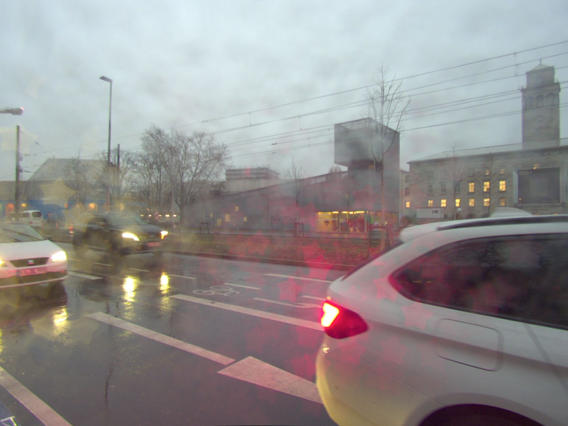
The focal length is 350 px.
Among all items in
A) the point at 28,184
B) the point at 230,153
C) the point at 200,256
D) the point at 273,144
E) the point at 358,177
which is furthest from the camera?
the point at 230,153

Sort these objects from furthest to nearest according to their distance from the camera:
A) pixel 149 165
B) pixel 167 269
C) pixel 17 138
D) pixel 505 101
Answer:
pixel 149 165 → pixel 17 138 → pixel 167 269 → pixel 505 101

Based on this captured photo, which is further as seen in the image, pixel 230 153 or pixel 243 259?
pixel 230 153

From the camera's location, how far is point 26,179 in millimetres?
28349

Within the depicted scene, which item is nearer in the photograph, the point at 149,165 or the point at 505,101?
the point at 505,101

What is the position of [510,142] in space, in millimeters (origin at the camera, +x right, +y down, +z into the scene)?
(1219, -372, 2007)

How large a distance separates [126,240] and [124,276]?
46.3 inches

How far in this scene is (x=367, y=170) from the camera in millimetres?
42691

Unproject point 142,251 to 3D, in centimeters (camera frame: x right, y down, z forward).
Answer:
(-506, 135, 1235)

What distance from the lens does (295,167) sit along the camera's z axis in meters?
25.5

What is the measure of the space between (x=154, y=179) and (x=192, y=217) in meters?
9.84

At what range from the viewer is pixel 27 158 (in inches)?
1208

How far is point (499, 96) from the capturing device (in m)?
1.79

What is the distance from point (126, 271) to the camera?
468 inches

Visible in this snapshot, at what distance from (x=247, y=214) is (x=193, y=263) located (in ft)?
145

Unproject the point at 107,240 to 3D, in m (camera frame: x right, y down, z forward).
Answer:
(-6.18, 0.94, 11.99)

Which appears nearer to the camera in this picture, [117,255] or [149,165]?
[117,255]

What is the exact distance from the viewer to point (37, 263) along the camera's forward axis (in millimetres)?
6904

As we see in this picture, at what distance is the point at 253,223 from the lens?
177 feet

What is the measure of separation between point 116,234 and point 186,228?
54.4m

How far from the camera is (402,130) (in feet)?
37.3

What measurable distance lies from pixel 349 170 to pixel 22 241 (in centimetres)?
4358

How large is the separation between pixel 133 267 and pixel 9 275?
18.2 feet
